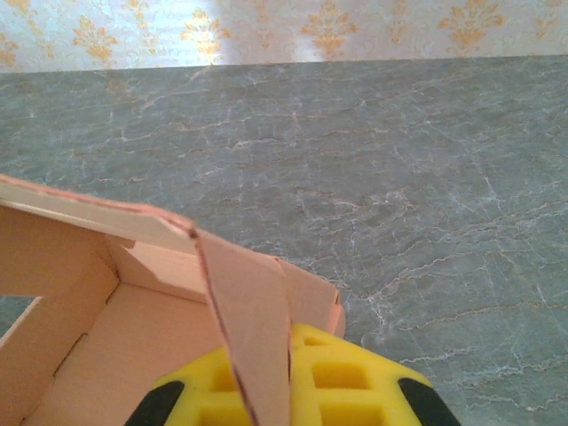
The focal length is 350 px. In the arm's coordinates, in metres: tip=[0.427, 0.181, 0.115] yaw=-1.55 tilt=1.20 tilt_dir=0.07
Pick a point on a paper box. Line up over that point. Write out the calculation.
Paper box: pixel (140, 292)
Spot straight below the gripper: (288, 340)
Error right in the picture ≈ -0.105 m
Error up in the picture ≈ 0.073 m
Picture right, in the arm's axes = (cos(yaw), sin(yaw)) = (cos(-1.55), sin(-1.55)) = (0.021, -1.000)
Picture up, in the arm's axes = (-sin(yaw), cos(yaw)) = (1.000, 0.021)
Move = error right × picture right + error up × picture up = -0.105 × (0.021, -1.000) + 0.073 × (1.000, 0.021) = (0.071, 0.107) m
New position = tip + move = (0.427, 0.181) + (0.071, 0.107) = (0.498, 0.288) m
Distance to move = √(0.071² + 0.107²) = 0.128 m
Lined up before moving (within 0.02 m)? 0.128 ≥ 0.02, so no
